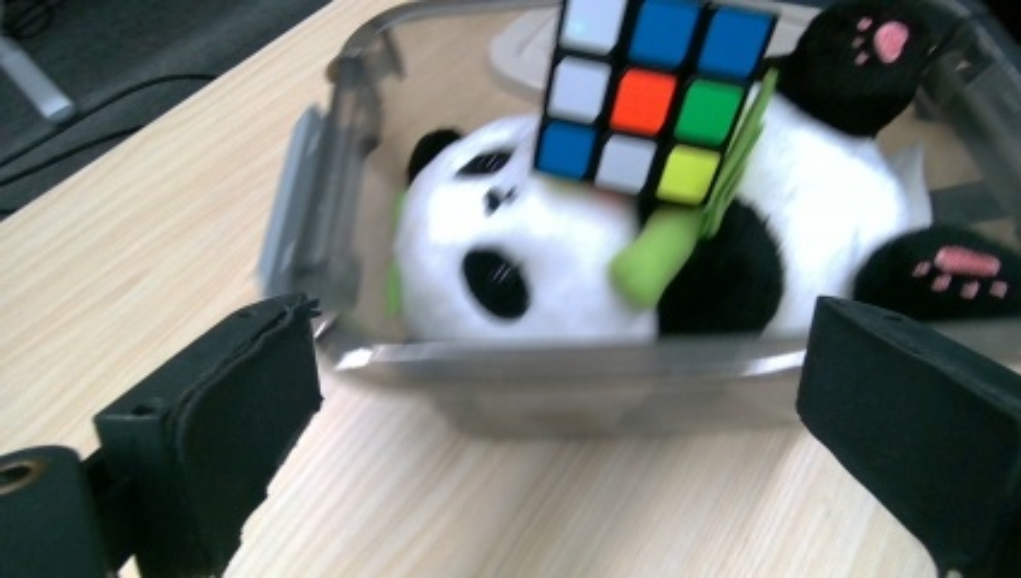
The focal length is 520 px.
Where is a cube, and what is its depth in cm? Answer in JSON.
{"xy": [656, 102], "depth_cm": 14.9}
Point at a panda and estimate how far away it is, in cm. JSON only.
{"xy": [530, 268], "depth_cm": 17.3}
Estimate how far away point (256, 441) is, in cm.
7.2
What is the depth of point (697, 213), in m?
0.165
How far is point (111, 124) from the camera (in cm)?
132.3
